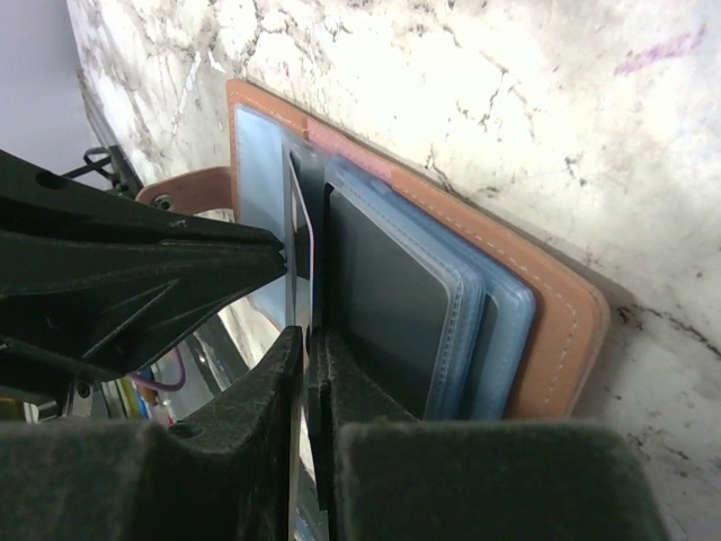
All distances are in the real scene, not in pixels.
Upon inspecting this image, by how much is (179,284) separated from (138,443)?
0.146m

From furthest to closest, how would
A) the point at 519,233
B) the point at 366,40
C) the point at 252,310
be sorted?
the point at 252,310 → the point at 366,40 → the point at 519,233

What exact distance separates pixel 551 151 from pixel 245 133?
0.121 metres

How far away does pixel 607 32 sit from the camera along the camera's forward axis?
0.234ft

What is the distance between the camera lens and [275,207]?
0.175m

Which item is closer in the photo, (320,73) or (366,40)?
(366,40)

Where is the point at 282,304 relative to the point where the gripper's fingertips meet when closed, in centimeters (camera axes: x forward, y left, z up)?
(4.5, 1.6, 0.6)

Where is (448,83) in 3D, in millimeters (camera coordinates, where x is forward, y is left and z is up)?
(99, -18, 37)

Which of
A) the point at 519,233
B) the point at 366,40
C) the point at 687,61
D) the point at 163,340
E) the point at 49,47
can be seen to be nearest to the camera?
the point at 687,61

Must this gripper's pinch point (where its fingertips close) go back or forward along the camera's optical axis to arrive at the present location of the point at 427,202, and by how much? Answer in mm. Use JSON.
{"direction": "back", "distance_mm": 40}

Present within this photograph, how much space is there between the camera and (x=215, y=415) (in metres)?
0.078

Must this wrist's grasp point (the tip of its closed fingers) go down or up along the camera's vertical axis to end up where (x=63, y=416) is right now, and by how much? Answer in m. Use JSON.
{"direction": "down", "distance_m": 0.035}

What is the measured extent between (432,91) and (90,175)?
0.515m

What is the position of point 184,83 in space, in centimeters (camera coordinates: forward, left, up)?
(24.7, 9.1, 9.7)

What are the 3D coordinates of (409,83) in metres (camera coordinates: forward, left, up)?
(0.108, -0.011, 0.041)

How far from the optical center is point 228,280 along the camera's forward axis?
17.5cm

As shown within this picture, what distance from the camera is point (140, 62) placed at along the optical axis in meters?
0.317

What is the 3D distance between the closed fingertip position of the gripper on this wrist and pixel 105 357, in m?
0.087

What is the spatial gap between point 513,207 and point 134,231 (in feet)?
0.409

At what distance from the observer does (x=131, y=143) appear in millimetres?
436

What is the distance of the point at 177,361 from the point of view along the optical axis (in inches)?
20.09

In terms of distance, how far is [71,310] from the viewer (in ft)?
0.536

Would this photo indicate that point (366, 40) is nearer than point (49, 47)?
Yes

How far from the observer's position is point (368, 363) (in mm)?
140

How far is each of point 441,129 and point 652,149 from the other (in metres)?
0.043

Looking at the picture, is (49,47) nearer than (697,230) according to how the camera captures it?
No

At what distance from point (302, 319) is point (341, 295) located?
31mm
